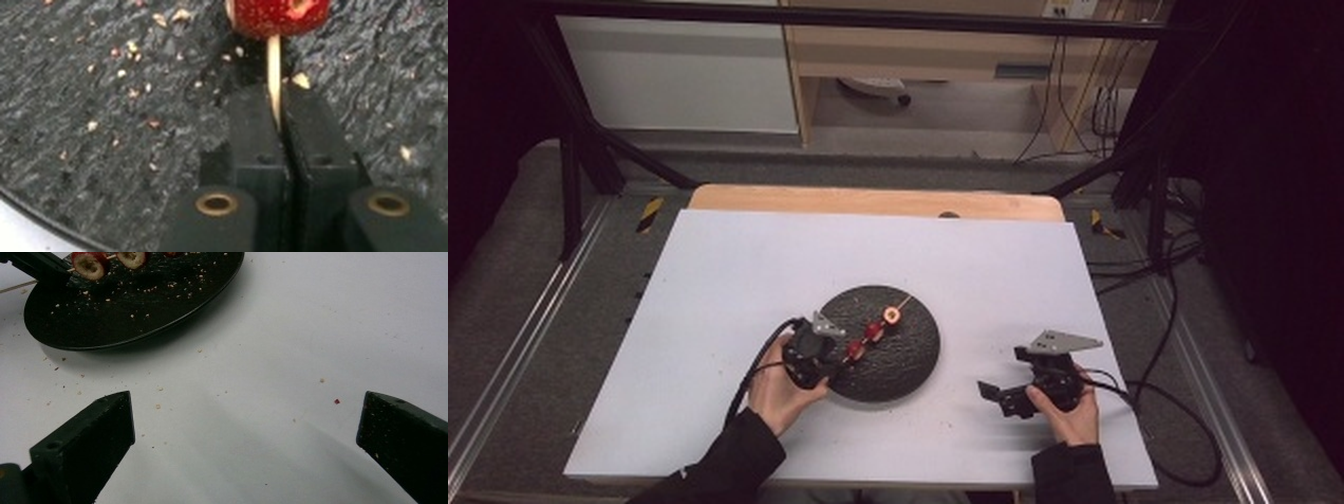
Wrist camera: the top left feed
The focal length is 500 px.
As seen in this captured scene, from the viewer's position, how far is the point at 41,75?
0.376 feet

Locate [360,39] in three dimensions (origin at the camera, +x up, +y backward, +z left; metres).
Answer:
(0.023, -0.127, -0.035)

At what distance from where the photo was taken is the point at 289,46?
127 mm

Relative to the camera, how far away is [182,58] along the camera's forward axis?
123 millimetres

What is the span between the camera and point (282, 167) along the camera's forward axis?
0.260ft

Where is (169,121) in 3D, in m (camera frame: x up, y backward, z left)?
(0.001, -0.116, 0.013)

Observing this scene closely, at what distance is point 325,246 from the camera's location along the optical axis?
0.264 ft

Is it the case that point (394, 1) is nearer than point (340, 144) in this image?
No

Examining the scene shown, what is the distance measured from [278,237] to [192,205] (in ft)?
0.06

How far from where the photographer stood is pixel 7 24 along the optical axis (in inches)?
4.61

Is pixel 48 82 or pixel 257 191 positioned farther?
pixel 48 82

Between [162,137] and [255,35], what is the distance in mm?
34

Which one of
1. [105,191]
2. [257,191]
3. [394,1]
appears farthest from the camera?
[394,1]

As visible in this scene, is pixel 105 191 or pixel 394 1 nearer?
pixel 105 191

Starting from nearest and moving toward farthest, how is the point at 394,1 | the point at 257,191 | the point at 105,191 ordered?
1. the point at 257,191
2. the point at 105,191
3. the point at 394,1

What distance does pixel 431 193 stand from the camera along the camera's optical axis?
0.364 ft

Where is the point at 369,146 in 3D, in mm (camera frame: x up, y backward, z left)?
(-5, -117, -34)

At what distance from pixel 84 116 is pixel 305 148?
0.182 feet

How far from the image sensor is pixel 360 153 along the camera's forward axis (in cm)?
11.6

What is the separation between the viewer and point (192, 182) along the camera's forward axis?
4.32 inches

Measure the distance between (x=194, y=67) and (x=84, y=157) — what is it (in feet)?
0.11

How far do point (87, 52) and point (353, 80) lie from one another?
0.07 meters

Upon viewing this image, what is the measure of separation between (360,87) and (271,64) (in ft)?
0.10
